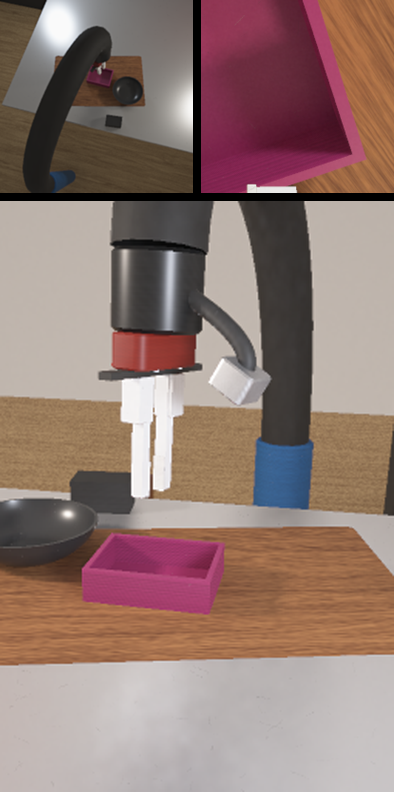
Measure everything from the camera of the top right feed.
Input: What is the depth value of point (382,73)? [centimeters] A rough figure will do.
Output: Somewhere near 20 centimetres.
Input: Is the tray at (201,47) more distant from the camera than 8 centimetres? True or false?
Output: true
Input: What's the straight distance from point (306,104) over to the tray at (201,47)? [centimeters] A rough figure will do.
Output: 5 centimetres
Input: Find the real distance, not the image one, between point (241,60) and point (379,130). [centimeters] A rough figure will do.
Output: 7 centimetres
